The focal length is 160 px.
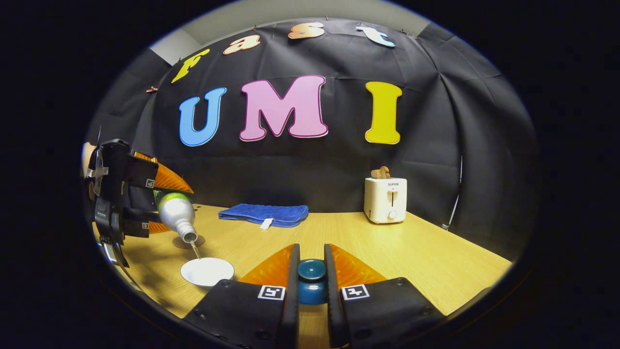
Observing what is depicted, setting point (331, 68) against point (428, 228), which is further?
point (331, 68)

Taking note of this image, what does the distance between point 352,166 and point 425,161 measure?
336mm

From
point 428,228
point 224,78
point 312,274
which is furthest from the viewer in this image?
point 224,78

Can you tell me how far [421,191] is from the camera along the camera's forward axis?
55.6cm

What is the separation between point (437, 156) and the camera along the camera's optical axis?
50.4 centimetres

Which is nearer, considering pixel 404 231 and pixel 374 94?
pixel 404 231

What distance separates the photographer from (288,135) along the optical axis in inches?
23.58

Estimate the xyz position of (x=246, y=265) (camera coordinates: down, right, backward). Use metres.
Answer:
(0.191, -0.125, -0.237)

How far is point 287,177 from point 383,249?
1.585ft

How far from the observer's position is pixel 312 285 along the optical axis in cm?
8.3

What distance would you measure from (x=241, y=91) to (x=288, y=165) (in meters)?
0.451

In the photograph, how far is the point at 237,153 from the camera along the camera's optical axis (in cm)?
62.3

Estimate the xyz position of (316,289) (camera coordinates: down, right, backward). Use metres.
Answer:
(0.086, 0.003, -0.080)

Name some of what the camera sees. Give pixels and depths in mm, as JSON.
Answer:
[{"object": "dark blue teacup lid", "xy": [311, 281], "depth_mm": 86}]

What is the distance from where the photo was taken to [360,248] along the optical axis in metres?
0.313

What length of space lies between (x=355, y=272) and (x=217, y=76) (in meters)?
0.937

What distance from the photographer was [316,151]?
61.6cm

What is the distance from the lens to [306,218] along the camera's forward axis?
611mm
